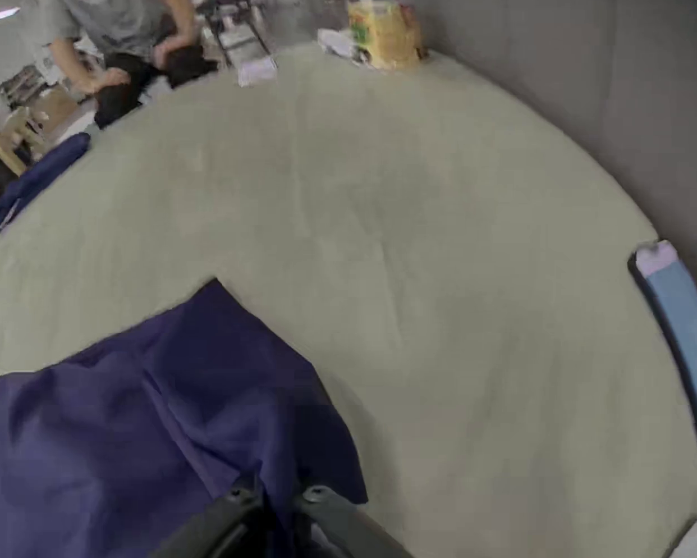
Is pixel x=408, y=239 more distant from the camera than 420 mm? Reply YES or NO.
NO

Compute the depth of pixel x=79, y=384 in camera coordinates. No need to be exact.
Pixel x=79, y=384 sits about 154 mm away.

I need the depth offset of pixel x=222, y=268 relative to the shirt near x=99, y=456, please. No need to be exact.
108 mm behind.

Would you say pixel x=480, y=136 lies more than 600 mm from where the camera is? Reply YES or NO.
NO

Pixel x=478, y=274 is how far from the camera? No need to be exact.
That's 204 mm.

Is pixel x=79, y=185 less than 200 mm from the camera? Reply YES or NO.
NO

Camera distance of pixel x=246, y=197? No need to be exact.
Estimated at 279 mm.

Estimate how far pixel x=79, y=384 lies from pixel x=478, y=274 in the physical scene. No need to be exact.
Around 281 mm.

